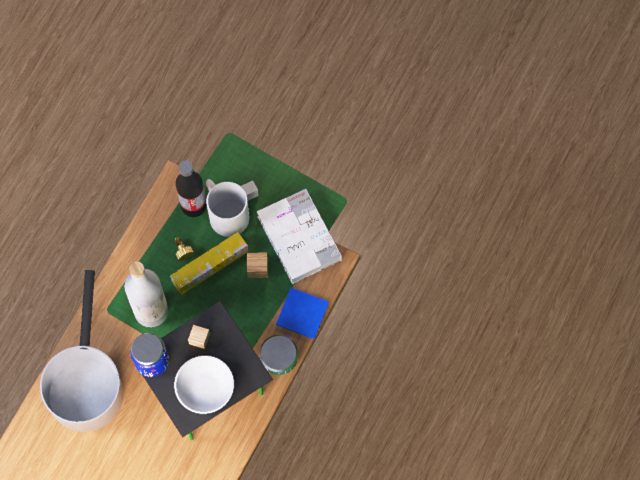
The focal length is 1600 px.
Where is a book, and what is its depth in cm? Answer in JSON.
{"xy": [299, 236], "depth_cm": 359.0}
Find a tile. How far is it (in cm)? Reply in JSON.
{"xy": [302, 313], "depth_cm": 356.0}
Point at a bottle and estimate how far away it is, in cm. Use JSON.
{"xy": [190, 190], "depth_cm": 349.9}
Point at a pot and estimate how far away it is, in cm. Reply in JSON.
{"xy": [82, 378], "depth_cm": 351.3}
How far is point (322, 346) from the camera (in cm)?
451.6
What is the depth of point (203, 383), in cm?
335.5
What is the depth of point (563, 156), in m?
4.708
